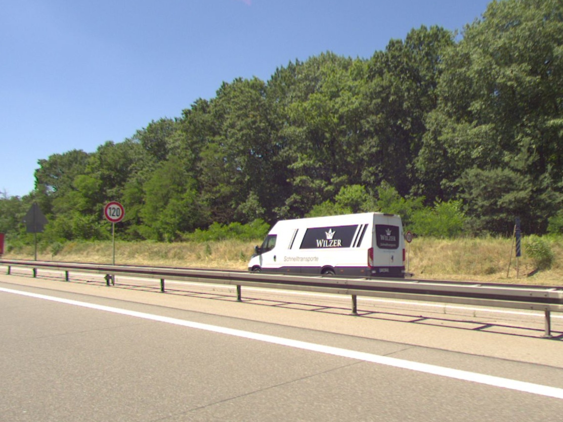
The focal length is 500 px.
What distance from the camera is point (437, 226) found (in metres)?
14.4

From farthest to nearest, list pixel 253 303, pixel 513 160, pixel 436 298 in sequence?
pixel 513 160
pixel 253 303
pixel 436 298

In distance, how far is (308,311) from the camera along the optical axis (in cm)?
1120

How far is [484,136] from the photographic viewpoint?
1673 inches

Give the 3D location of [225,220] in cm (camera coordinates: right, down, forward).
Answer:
(-771, 130, 7361)

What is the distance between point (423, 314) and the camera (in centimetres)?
1012

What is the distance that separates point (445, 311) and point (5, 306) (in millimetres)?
10882

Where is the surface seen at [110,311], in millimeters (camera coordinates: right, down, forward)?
(-3789, 2202, 11860)

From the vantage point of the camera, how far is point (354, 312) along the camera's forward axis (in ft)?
35.3

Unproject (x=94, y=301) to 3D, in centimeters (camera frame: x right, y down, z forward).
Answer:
(-484, 234, 1399)

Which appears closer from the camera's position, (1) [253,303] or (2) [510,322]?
(2) [510,322]

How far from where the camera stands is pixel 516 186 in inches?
1428

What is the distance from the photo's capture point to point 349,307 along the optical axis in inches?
470

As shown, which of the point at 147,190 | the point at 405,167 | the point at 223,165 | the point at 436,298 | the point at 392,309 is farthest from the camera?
the point at 147,190

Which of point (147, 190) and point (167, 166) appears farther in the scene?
point (147, 190)

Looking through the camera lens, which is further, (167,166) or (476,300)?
(167,166)

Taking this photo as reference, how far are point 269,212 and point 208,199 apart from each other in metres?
9.74

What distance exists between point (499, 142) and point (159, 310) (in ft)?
118

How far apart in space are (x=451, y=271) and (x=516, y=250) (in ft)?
44.8

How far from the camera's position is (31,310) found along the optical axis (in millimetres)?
12622

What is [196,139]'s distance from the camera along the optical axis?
76.8m

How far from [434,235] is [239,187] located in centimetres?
6699

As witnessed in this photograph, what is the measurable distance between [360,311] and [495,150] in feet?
121
